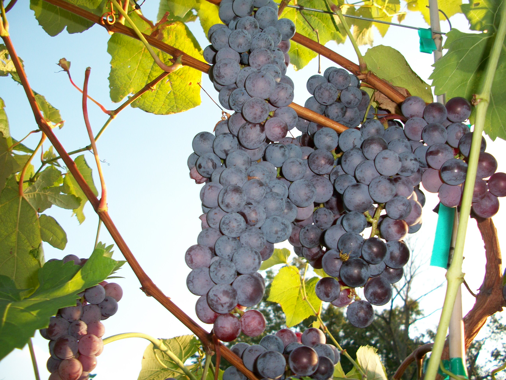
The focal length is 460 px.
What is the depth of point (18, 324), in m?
0.258
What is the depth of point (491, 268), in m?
0.372
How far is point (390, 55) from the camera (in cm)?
39.0
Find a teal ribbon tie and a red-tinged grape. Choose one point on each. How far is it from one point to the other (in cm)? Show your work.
Teal ribbon tie: pixel (443, 236), depth ≈ 34.5 cm
Red-tinged grape: pixel (226, 327), depth ≈ 26.9 cm
Difference across the image ≈ 16.4 cm
Depth difference = 34.5 − 26.9 = 7.6 cm
Total distance = √(difference across the image² + depth difference²) = √(16.4² + 7.6²) = 18.1 cm
